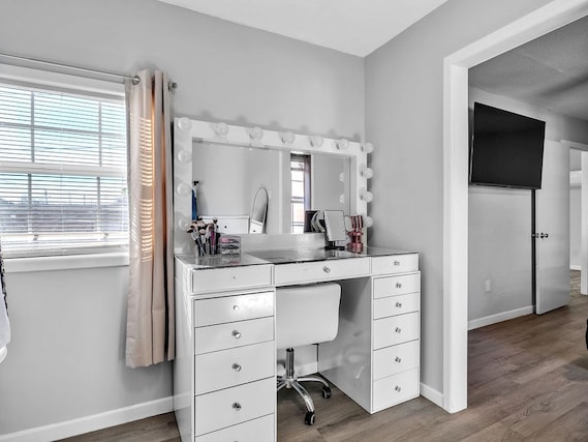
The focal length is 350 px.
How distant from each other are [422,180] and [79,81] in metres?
2.15

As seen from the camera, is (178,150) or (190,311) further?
(178,150)

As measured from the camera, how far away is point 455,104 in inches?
83.1

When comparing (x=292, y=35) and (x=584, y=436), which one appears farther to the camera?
(x=292, y=35)

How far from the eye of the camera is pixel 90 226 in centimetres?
208

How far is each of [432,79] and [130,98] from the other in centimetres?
187

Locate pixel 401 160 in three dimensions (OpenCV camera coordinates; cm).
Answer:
(78, -43, 253)

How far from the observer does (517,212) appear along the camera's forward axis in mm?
3876

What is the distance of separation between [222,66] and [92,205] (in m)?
1.21

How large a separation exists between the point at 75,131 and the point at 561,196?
197 inches

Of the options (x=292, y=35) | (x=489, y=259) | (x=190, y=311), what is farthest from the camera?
(x=489, y=259)

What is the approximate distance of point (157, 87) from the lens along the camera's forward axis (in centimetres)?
208

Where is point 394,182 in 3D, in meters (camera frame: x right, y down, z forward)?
(0.75, -0.28, 2.59)

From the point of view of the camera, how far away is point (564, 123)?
4.32 metres

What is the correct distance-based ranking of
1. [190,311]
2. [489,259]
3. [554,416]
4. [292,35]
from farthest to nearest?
[489,259] > [292,35] > [554,416] > [190,311]

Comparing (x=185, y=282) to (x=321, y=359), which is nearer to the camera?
(x=185, y=282)

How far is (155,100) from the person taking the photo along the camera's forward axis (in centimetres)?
208

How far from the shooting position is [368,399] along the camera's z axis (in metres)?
2.16

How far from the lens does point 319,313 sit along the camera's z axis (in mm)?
2091

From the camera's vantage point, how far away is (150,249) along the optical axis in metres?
2.06

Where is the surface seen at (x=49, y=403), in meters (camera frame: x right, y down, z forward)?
(-1.34, 1.00, 1.97)

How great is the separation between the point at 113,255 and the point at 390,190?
1.91 m

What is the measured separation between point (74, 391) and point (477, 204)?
12.0ft
